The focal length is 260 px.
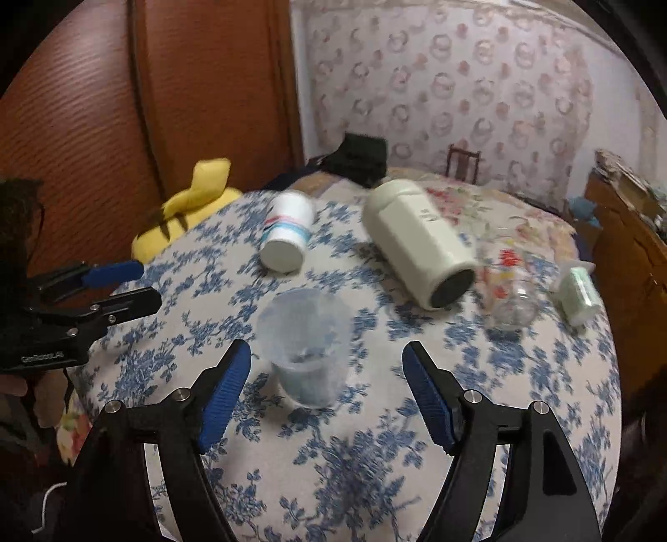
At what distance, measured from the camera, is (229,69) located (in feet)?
2.426

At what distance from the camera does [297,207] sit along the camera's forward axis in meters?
0.310

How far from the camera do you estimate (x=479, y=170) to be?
63.41 inches

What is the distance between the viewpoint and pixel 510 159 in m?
1.411

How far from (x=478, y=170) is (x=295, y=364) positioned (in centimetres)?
209.2

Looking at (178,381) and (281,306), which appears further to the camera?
(178,381)

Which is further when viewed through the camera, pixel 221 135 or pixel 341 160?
pixel 341 160

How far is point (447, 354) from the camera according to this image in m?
0.208

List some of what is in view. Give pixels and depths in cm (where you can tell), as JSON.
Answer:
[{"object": "clear plastic cup", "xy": [307, 348]}, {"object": "clear glass", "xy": [511, 292]}, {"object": "blue-flowered cloth", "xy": [375, 450], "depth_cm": 15.4}, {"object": "small green-white container", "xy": [580, 294]}]

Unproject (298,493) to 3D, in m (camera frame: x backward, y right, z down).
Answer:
(-0.132, -0.020, 0.152)

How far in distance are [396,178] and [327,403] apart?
1.252 m

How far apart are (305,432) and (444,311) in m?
0.178

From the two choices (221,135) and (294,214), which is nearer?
(294,214)

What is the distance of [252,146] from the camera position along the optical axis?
1.041 meters

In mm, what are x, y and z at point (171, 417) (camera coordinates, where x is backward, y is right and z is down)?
(-60, -48, 43)

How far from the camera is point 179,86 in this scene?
0.600 meters

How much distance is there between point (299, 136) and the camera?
5.180ft

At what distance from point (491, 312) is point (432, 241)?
103 mm
